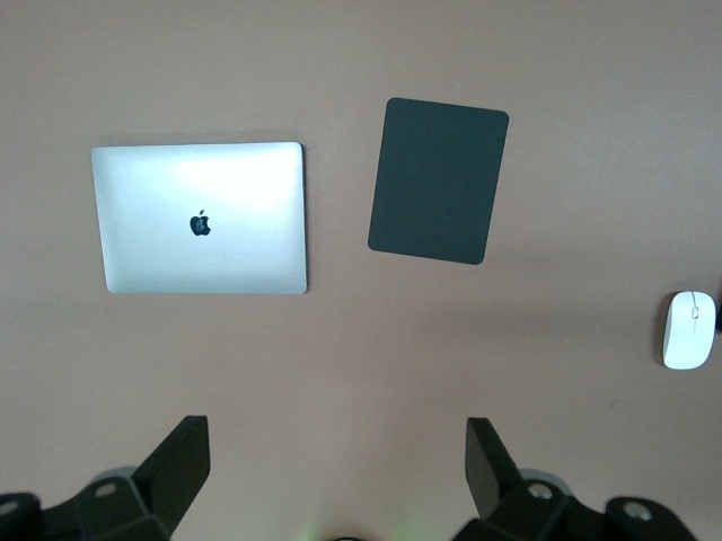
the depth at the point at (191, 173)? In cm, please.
Looking through the camera, the point at (191, 173) is about 61.6 cm away.
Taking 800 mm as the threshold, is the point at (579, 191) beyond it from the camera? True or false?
false
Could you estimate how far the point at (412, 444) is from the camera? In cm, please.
In this image, the depth of the point at (412, 444) is roughly 67.4 cm.
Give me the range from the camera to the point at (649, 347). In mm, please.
The z-distance from the camera to the point at (649, 347) is 625 mm.
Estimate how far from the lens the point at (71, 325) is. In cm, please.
The z-distance from the camera to the point at (71, 325) is 67.4 cm.
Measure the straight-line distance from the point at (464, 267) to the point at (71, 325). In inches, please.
distance from the point at (464, 267) to the point at (71, 325) is roughly 23.8 in
